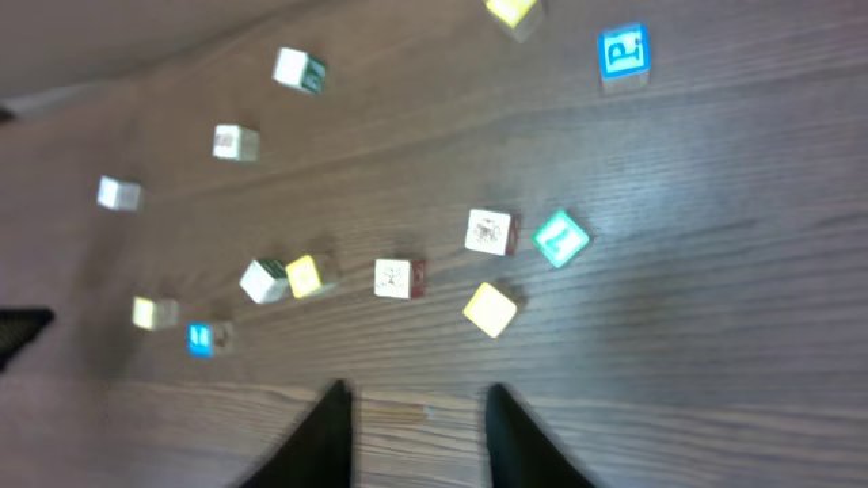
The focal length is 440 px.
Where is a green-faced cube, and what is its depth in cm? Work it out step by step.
Location: (562, 237)
Edge pixels: (545, 254), (576, 223)
Size in the image = sqrt((576 - 545)^2 + (254 - 223)^2) = 44 px
True size: about 2.9 cm
Depth = focal length * true size / size in the image = 440 * 2.9 / 44 = 29.0 cm
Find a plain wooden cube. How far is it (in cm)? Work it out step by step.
Location: (399, 273)
Edge pixels: (375, 279), (423, 279)
Size in the image = 423 - 375 = 48 px
True size: about 4.0 cm
Depth = focal length * true size / size in the image = 440 * 4.0 / 48 = 36.7 cm
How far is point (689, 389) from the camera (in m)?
0.291
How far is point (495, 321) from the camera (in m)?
0.317
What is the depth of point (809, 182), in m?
0.266
